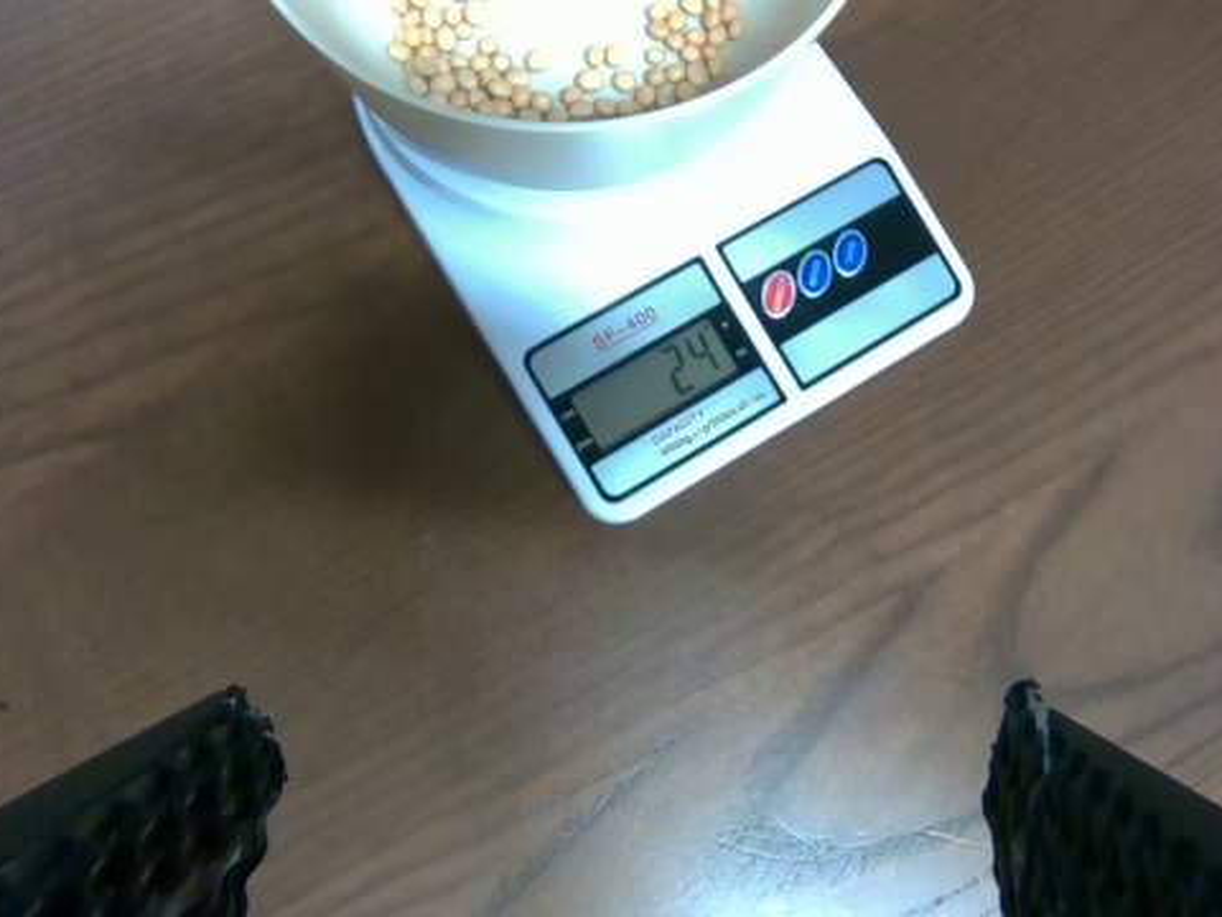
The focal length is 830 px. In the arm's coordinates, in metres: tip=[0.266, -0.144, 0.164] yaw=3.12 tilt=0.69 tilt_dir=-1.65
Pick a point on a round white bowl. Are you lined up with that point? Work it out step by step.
Round white bowl: pixel (581, 156)
Where the gripper would land, going straight down: (614, 691)
Error right in the picture ≈ -0.012 m
Error up in the picture ≈ 0.131 m
Picture right, in the arm's axes = (cos(yaw), sin(yaw)) = (cos(3.12), sin(3.12)) = (-1.000, 0.022)
Picture up, in the arm's axes = (-sin(yaw), cos(yaw)) = (-0.022, -1.000)
Move = error right × picture right + error up × picture up = -0.012 × (-1.000, 0.022) + 0.131 × (-0.022, -1.000) = (0.009, -0.131) m
New position = tip + move = (0.266, -0.144) + (0.009, -0.131) = (0.275, -0.275) m
Distance to move = √(0.009² + (-0.131)²) = 0.131 m
Lined up (within 0.02 m)? 0.131 ≥ 0.02, so no
